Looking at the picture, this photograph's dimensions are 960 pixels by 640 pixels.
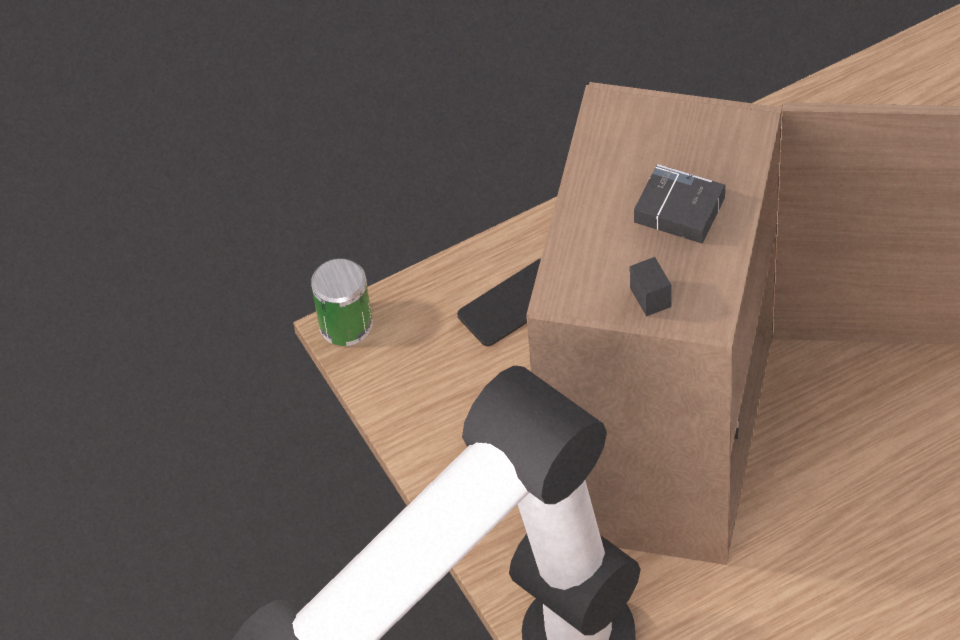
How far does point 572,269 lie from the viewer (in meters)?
3.394

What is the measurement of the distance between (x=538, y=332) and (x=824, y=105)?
0.469 m

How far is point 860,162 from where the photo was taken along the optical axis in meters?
3.586

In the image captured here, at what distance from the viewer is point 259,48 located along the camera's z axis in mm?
5366

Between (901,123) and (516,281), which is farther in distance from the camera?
(516,281)

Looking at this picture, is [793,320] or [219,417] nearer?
[793,320]

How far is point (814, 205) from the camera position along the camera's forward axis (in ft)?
12.018

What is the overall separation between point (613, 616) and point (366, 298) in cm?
62.4

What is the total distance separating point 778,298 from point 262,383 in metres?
1.342

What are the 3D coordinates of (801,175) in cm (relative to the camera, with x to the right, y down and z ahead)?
(40.4, -18.1, 361.6)

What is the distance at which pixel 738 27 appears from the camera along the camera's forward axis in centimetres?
532.7

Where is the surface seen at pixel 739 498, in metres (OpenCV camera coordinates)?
(0.339, 0.233, 3.759)

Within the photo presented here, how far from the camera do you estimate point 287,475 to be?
15.784 feet

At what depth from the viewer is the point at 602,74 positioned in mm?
5280

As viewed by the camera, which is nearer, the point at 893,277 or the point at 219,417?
the point at 893,277

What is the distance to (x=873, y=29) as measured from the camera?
5.305 m

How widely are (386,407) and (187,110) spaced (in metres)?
1.546
